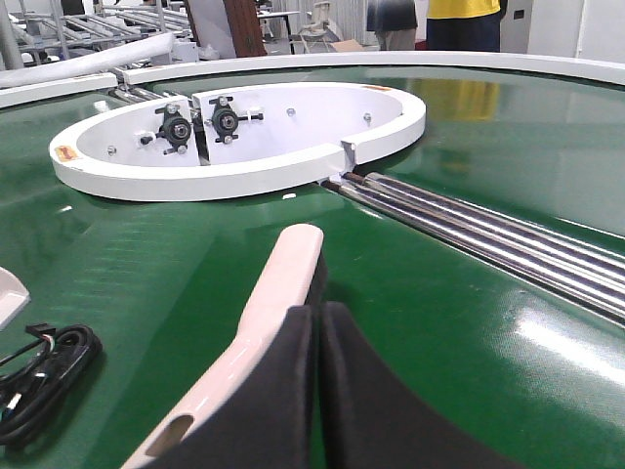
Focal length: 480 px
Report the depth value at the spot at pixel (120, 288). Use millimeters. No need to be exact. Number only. 449
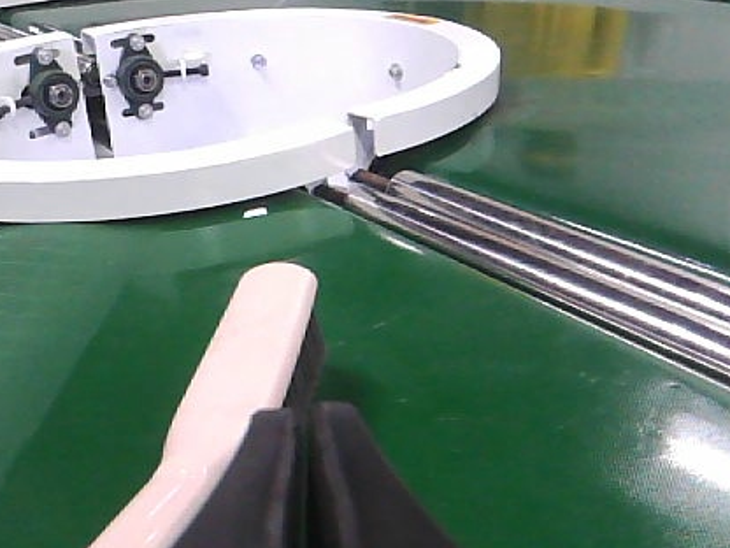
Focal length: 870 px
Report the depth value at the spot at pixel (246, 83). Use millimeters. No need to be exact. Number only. 1099
